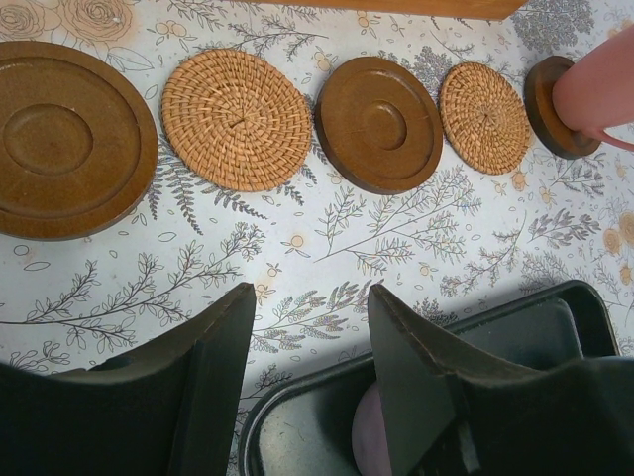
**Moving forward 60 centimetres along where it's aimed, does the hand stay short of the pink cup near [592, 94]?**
No.

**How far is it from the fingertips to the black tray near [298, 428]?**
Approx. 13.5 centimetres.

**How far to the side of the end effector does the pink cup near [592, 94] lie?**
25.4 centimetres to the right.

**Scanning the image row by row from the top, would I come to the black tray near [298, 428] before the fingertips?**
No.

